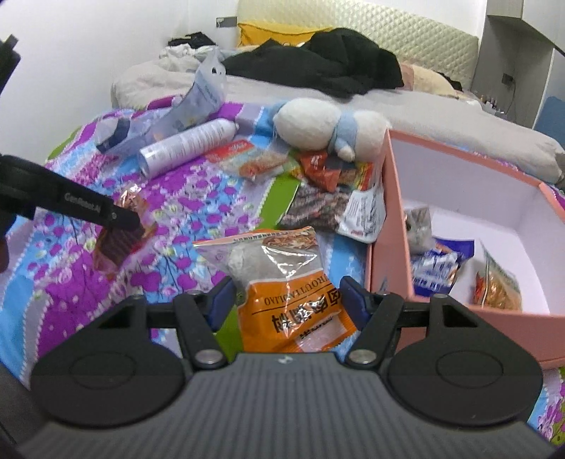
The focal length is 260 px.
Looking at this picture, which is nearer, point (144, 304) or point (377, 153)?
point (144, 304)

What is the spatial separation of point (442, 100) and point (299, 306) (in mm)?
1011

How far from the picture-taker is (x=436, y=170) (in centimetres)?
37.7

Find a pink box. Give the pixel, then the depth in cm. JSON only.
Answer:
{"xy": [398, 247], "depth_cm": 19.1}

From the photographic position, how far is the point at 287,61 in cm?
71.0

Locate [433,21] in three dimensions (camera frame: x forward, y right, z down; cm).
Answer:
(125.3, 104.8, -141.6)

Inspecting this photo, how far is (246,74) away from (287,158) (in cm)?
44.7

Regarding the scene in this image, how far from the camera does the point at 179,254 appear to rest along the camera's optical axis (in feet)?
0.982

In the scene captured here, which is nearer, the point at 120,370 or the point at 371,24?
the point at 120,370

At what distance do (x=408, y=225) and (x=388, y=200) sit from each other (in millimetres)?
52

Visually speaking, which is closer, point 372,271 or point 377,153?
point 372,271

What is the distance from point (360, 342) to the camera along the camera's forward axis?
0.206ft

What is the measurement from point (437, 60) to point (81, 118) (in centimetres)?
229.4

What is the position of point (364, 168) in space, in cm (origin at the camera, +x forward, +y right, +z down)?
(45.0, 13.8, -8.9)

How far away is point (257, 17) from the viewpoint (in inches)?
58.31

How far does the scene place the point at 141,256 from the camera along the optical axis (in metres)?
0.287

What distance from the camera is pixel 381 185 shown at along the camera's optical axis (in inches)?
12.39

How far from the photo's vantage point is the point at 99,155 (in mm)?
464
